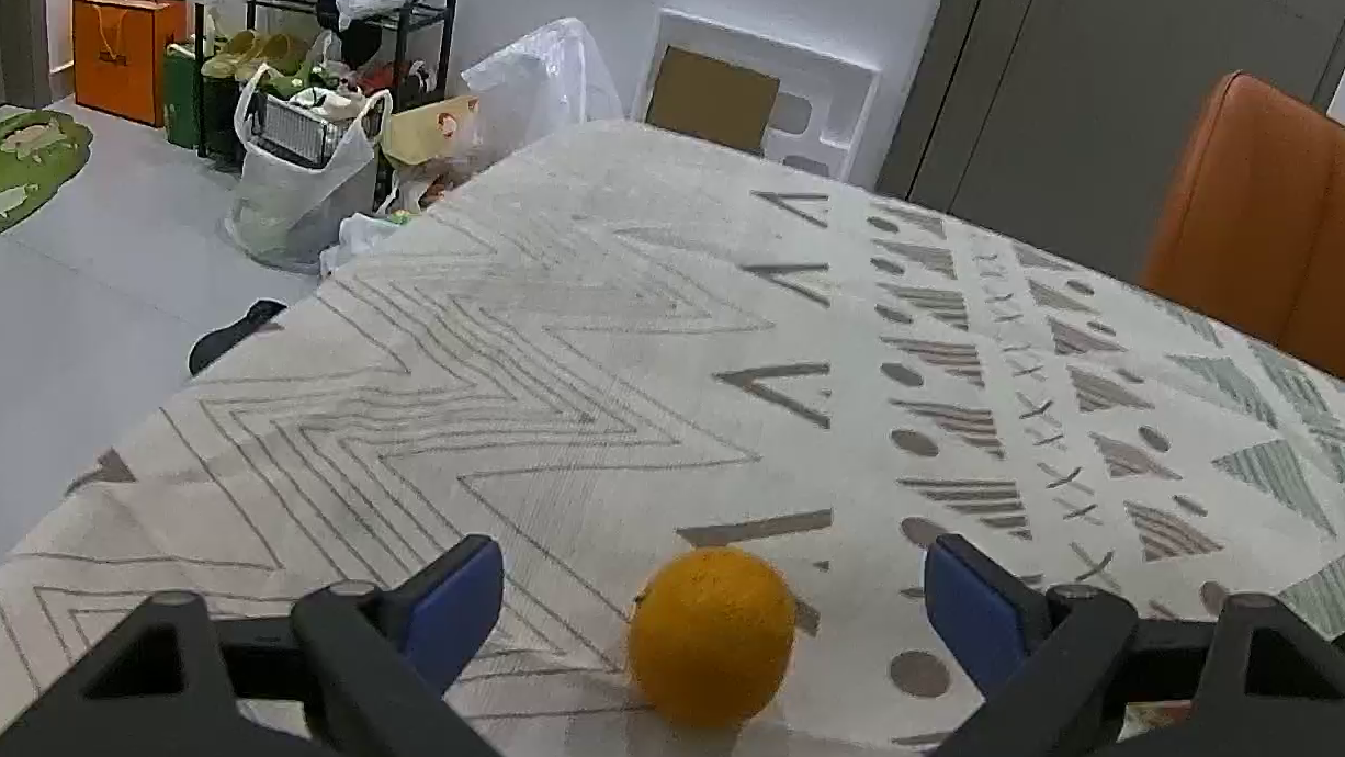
How wide is the orange located at (712,634) where the fingers would close on it, in metres?
The orange located at (712,634) is roughly 0.037 meters across.
Distance of the orange located at (712,634) from the lens, in metres?
The orange located at (712,634) has a depth from the camera of 0.166 meters.
What's the distance to the shoe rack located at (331,61) from the camera position, in metres?
The shoe rack located at (331,61) is at a depth of 1.579 meters.
